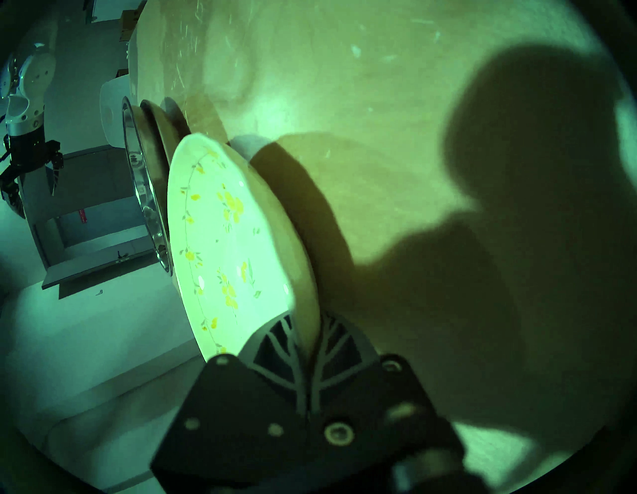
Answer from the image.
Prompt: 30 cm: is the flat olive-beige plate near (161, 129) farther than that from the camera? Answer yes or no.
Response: no

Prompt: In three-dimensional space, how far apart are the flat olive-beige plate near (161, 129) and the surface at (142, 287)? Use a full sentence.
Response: The surface at (142, 287) lies at a distance from the flat olive-beige plate near (161, 129) of about 310.7 cm.

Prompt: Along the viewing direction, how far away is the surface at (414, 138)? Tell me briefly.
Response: The surface at (414, 138) sits 6.9 cm from the camera.

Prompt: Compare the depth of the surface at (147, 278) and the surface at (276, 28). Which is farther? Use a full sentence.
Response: From the camera's viewpoint, the farther of the surface at (147, 278) and the surface at (276, 28) is the surface at (147, 278).

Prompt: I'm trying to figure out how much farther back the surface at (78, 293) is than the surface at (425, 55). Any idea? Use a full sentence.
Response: From the viewpoint, the surface at (78, 293) is farther than the surface at (425, 55) by approximately 240.5 cm.

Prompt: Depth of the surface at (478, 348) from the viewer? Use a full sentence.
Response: From the viewpoint of this photo, the surface at (478, 348) is 7.1 cm away.

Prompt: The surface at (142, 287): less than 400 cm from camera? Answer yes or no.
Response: yes

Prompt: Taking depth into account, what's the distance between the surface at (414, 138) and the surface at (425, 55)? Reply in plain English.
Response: Straight-line distance, the surface at (414, 138) to the surface at (425, 55): 2.3 cm.

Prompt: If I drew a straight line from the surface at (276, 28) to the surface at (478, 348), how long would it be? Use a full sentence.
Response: The distance of the surface at (276, 28) from the surface at (478, 348) is about 14.9 cm.

